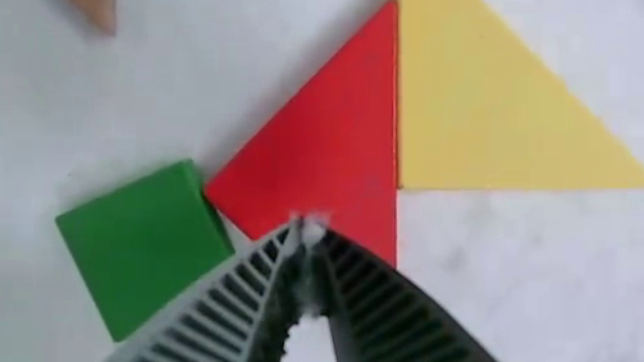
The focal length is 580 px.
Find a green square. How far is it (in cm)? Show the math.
Location: (149, 238)
Edges: (85, 279), (217, 215)
Span in the image = √((217 - 85)² + (279 - 215)²) = 147 px
True span ≈ 3.4 cm
Distance from the camera = focal length · true span / span in the image = 580 · 3.4 / 147 = 13.4 cm
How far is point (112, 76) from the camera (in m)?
0.143
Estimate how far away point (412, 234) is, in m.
0.147
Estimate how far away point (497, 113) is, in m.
0.138
